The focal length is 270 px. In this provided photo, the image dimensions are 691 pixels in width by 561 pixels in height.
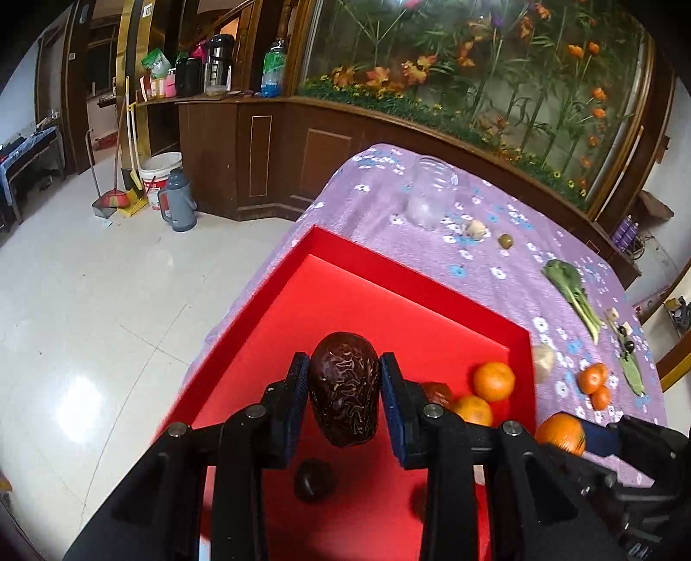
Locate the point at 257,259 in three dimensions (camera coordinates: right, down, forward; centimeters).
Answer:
(-44.4, -16.3, 129.8)

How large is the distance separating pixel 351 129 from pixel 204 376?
1272mm

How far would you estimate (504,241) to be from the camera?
14.76 inches

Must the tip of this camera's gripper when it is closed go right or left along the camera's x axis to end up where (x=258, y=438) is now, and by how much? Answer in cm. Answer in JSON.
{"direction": "left", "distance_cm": 2.6}

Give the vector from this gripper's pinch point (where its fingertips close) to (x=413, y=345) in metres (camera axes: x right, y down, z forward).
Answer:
(0.057, 0.010, 0.080)

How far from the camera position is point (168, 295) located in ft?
3.43

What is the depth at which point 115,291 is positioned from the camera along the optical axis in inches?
38.15

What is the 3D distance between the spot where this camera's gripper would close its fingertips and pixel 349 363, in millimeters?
30

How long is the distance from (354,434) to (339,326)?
0.371ft

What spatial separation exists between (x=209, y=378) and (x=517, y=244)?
1.622 feet

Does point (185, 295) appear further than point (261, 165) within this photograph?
No

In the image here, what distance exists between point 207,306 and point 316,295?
102.5 centimetres

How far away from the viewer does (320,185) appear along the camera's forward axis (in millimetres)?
1359

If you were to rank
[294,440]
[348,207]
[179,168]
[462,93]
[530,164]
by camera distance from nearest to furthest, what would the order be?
[294,440], [348,207], [462,93], [530,164], [179,168]

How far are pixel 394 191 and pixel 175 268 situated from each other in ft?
3.95

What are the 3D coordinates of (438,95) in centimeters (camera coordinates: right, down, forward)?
(44.2, -92.2, 94.3)

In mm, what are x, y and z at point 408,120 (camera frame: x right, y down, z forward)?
(304, -811, 1045)

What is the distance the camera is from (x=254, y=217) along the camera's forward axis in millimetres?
1487

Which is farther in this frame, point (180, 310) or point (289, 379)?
point (180, 310)

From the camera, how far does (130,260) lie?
1109mm

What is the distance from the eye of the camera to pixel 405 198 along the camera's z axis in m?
0.40

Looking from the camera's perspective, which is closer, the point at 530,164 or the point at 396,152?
the point at 396,152

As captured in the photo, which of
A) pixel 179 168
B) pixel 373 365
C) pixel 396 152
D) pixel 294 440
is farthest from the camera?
pixel 179 168

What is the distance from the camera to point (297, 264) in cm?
22.5

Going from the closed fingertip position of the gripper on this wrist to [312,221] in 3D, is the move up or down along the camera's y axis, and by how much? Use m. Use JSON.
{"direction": "up", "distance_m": 0.117}

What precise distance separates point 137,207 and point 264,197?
3.161 ft

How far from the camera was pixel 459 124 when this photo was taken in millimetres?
1017
